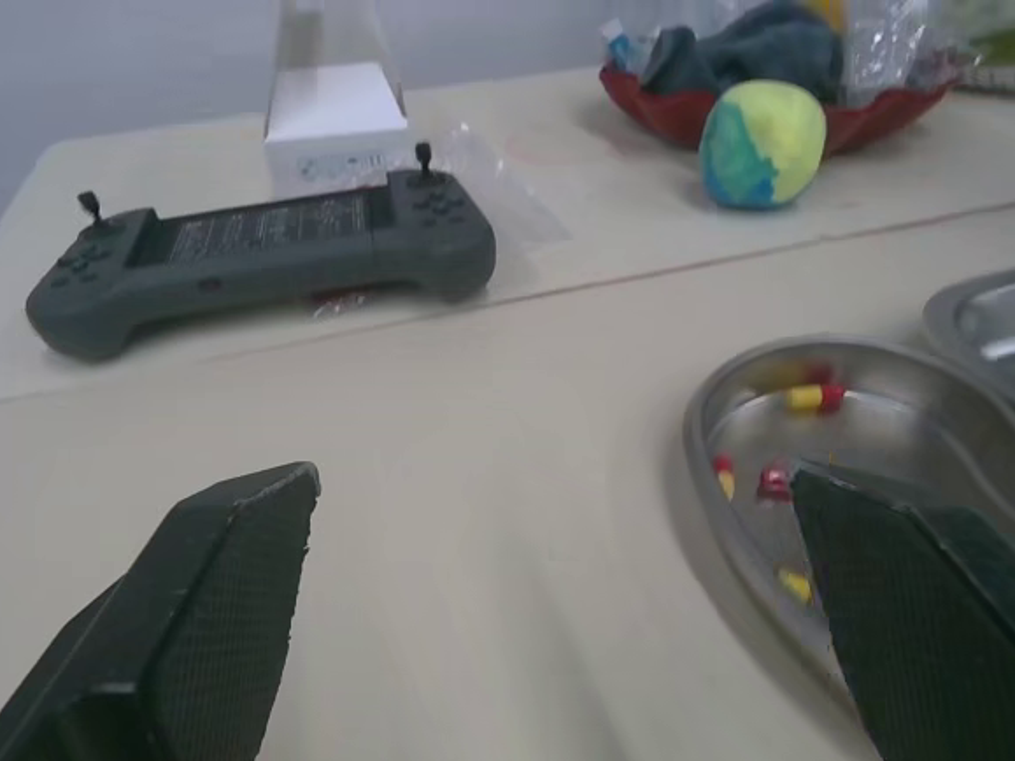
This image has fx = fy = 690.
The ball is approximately 0.066 meters in width.
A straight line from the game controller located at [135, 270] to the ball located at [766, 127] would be 0.328 meters long.
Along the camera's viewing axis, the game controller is 0.313 meters out.
